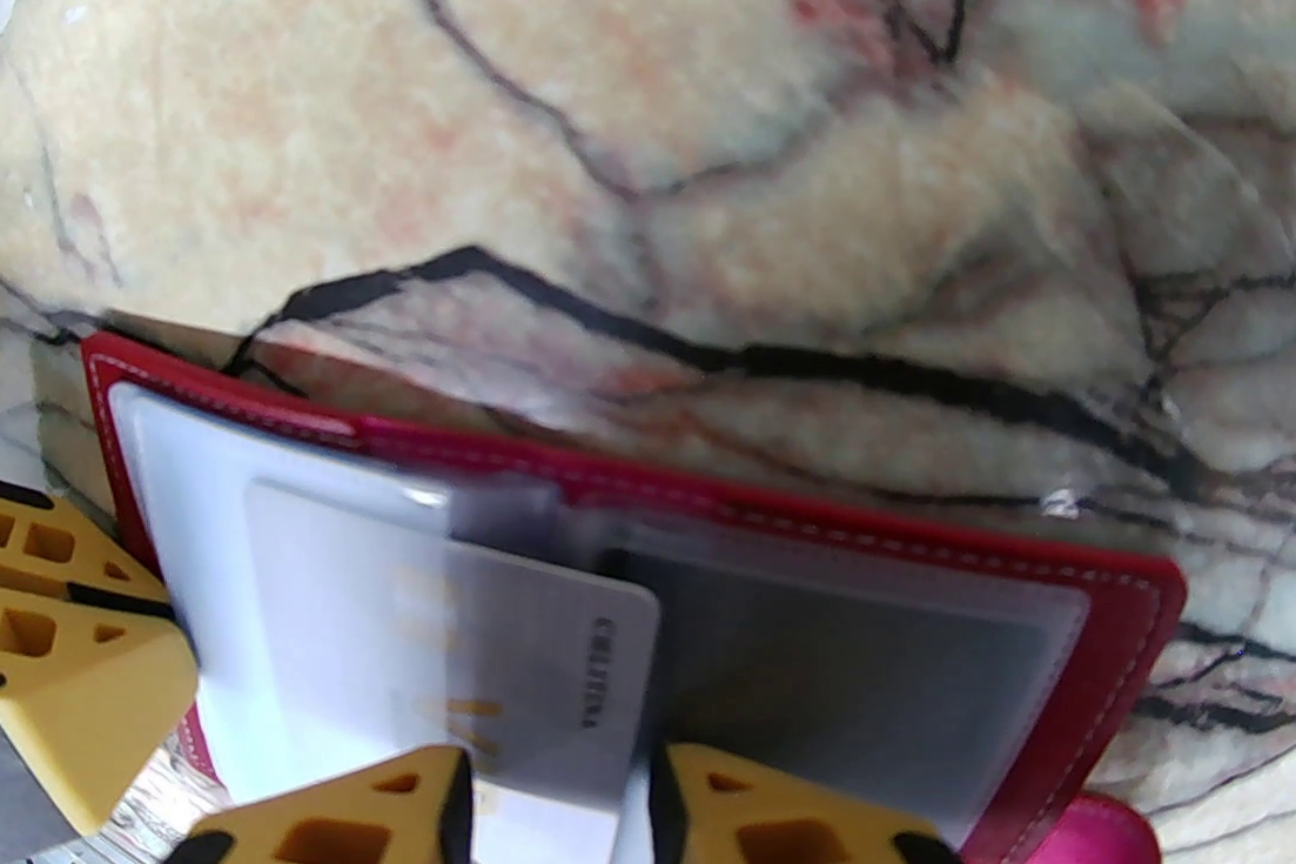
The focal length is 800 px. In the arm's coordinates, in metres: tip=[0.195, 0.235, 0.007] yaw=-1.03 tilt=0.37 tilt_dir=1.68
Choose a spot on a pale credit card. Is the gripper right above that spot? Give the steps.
Pale credit card: pixel (403, 638)
Where the gripper would land: (586, 716)
Offset right in the image ≈ -0.025 m
Offset up in the image ≈ 0.008 m
Image right, in the arm's axes = (cos(yaw), sin(yaw)) = (cos(-1.03), sin(-1.03)) = (0.515, -0.857)
Image up, in the arm's axes = (-sin(yaw), cos(yaw)) = (0.857, 0.515)
Move = offset right × image right + offset up × image up = -0.025 × (0.515, -0.857) + 0.008 × (0.857, 0.515) = (-0.006, 0.026) m
Target = tip + move = (0.195, 0.235) + (-0.006, 0.026) = (0.189, 0.261) m
Distance to move = √((-0.006)² + 0.026²) = 0.027 m
Lined up (within 0.02 m)? 0.027 ≥ 0.02, so no
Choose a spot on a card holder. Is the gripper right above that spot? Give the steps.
Card holder: pixel (1082, 617)
Where the gripper would land: (586, 716)
Offset right in the image ≈ 0.056 m
Offset up in the image ≈ 0.022 m
Image right, in the arm's axes = (cos(yaw), sin(yaw)) = (cos(-1.03), sin(-1.03)) = (0.515, -0.857)
Image up, in the arm's axes = (-sin(yaw), cos(yaw)) = (0.857, 0.515)
Move = offset right × image right + offset up × image up = 0.056 × (0.515, -0.857) + 0.022 × (0.857, 0.515) = (0.048, -0.037) m
Target = tip + move = (0.195, 0.235) + (0.048, -0.037) = (0.243, 0.198) m
Distance to move = √(0.048² + (-0.037)²) = 0.061 m
Lined up (within 0.02 m)? 0.061 ≥ 0.02, so no
